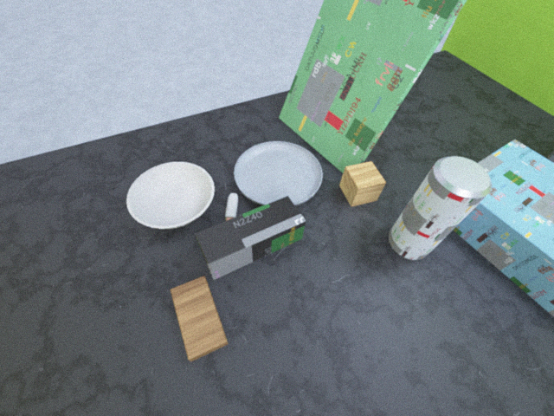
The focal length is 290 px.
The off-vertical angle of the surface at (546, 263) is 0 deg.
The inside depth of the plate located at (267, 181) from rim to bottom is 0.4 inches.
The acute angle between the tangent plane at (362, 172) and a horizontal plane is 0 deg.
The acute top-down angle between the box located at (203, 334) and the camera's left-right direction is 65 deg.
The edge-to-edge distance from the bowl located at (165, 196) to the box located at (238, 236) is 1.1 inches.
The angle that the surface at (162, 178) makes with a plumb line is 42 deg.
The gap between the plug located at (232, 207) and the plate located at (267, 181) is 0.3 inches.
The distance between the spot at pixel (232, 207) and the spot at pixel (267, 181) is 2.8 inches.
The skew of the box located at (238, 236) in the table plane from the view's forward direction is 59 deg.
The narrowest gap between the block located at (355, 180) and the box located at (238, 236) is 3.5 inches.
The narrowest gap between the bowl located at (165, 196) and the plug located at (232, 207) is 0.9 inches.
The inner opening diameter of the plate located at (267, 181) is 5.0 inches.
